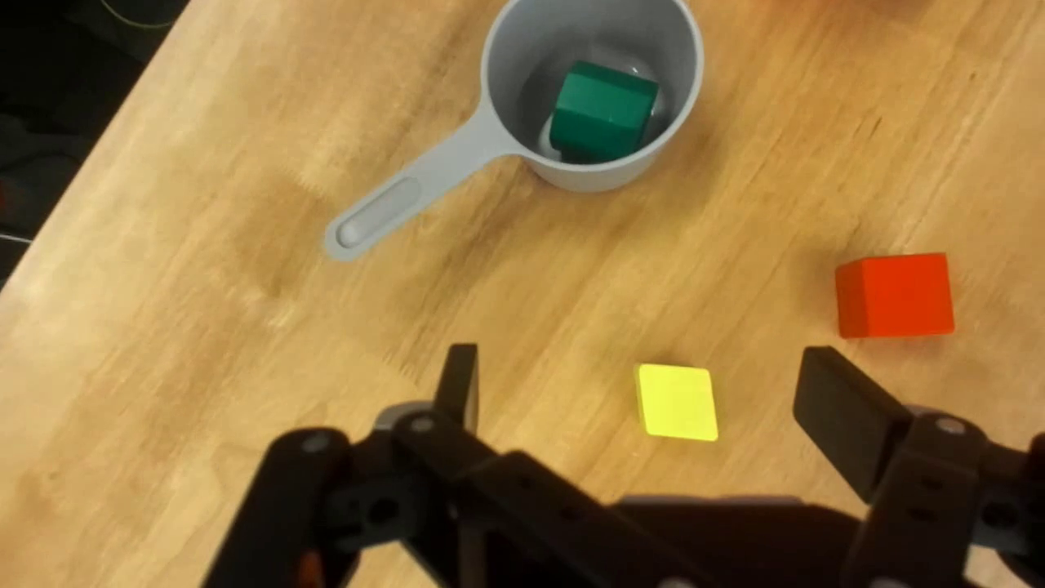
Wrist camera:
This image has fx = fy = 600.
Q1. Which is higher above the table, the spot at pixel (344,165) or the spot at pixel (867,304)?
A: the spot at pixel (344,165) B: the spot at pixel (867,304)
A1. B

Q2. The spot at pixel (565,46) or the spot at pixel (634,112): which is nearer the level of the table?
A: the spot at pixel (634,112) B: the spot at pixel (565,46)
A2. B

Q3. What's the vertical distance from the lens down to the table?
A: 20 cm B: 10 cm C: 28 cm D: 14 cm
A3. C

